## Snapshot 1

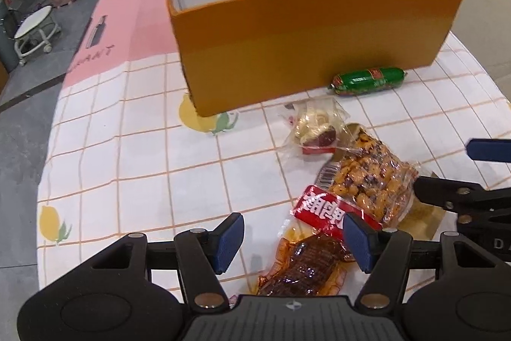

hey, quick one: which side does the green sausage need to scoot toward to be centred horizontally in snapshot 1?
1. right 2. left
2.

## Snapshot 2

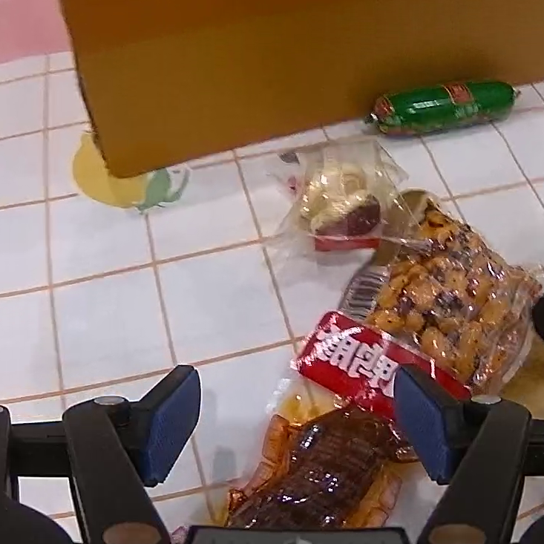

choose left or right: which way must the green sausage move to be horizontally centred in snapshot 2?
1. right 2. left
2.

